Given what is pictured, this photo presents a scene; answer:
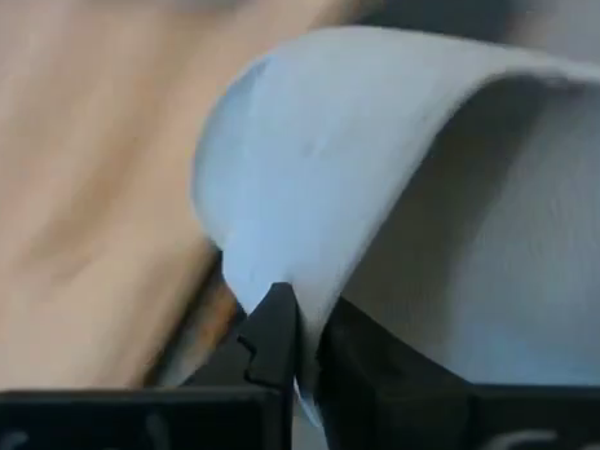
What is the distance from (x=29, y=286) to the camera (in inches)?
9.98

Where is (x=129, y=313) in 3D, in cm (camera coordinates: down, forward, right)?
(6.2, 28.0, -11.8)

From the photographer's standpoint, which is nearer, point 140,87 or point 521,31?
point 140,87

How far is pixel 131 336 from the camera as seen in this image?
0.283 meters

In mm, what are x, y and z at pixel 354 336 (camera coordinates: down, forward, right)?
(20, 76, 10)

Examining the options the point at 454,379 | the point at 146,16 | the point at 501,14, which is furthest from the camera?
the point at 501,14

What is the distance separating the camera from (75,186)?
0.837 ft

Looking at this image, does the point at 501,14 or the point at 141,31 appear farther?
the point at 501,14

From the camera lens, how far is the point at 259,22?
0.279m

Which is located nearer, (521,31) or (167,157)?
(167,157)

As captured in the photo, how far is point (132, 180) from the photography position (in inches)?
10.52

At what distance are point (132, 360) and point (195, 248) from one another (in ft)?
0.299

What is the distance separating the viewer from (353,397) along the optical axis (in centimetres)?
6.5

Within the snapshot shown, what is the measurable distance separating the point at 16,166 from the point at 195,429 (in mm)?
270

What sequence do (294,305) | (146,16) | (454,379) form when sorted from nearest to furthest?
(454,379), (294,305), (146,16)

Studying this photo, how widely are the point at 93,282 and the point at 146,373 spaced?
75 mm

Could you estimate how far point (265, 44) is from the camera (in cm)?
28.4

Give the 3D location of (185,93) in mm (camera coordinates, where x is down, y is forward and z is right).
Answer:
(-87, 270, -76)

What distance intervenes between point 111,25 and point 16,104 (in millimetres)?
75

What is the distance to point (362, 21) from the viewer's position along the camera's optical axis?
0.842 ft

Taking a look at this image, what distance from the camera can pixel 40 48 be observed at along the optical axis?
23.6 cm

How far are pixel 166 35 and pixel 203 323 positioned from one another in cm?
19.6

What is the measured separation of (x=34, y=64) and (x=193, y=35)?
0.322 ft
